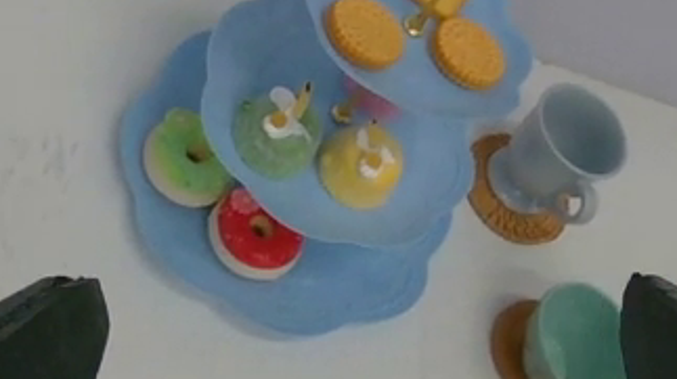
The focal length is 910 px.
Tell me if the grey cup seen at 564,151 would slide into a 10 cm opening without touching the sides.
yep
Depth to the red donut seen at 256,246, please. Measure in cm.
The depth is 63.3 cm.
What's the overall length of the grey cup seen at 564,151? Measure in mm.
Roughly 110 mm at its longest.
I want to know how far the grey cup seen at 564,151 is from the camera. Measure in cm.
I'd estimate 75.5 cm.
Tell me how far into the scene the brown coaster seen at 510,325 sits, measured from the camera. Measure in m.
Roughly 0.732 m.
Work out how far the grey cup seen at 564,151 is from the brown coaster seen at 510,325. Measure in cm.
I get 15.0 cm.
